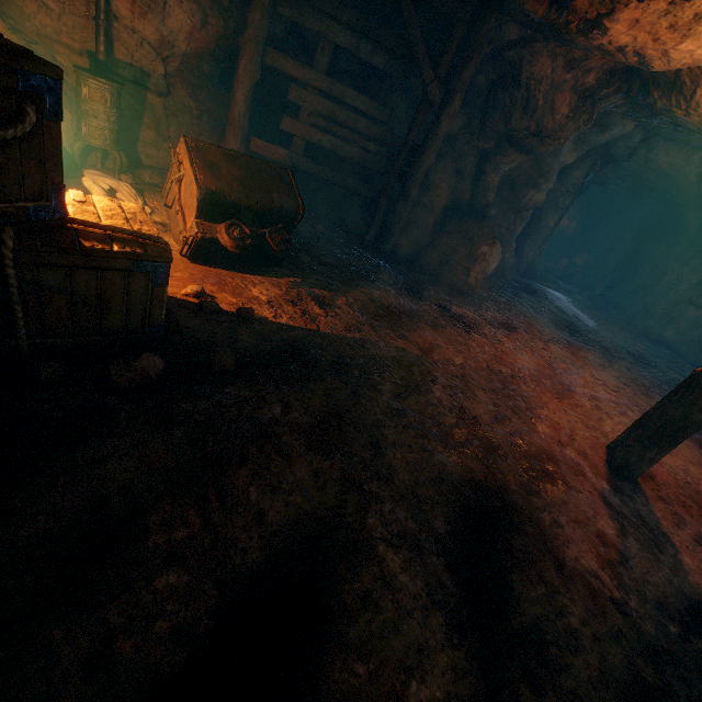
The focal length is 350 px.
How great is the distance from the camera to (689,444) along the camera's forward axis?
549 centimetres

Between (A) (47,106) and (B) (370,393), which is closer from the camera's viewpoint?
(A) (47,106)

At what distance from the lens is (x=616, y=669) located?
88.2 inches

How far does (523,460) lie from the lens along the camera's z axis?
3.72 m

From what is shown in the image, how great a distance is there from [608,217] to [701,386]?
67.4 ft

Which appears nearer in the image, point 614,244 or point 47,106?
point 47,106

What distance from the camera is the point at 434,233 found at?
8695mm

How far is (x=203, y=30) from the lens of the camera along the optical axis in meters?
5.72

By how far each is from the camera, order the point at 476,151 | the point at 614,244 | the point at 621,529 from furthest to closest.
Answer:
the point at 614,244 → the point at 476,151 → the point at 621,529

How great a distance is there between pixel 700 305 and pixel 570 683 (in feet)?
47.6

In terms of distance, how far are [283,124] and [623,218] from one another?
68.4 ft

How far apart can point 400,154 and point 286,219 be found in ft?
10.8

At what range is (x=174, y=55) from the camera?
5816 mm

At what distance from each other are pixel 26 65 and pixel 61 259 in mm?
992

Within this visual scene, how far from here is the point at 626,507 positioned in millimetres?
3740

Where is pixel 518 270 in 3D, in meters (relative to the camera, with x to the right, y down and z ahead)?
(6.30, -3.03, 13.21)

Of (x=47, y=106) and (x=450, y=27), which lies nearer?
(x=47, y=106)

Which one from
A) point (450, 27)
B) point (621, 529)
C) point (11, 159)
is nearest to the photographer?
point (11, 159)

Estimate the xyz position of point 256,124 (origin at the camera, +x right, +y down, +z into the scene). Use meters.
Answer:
(-2.07, -4.94, 7.65)

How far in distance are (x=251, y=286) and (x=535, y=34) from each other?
6870 mm

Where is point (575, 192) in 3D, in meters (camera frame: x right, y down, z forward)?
(7.53, -5.32, 11.78)

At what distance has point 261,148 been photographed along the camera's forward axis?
260 inches

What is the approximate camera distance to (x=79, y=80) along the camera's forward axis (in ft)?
15.0
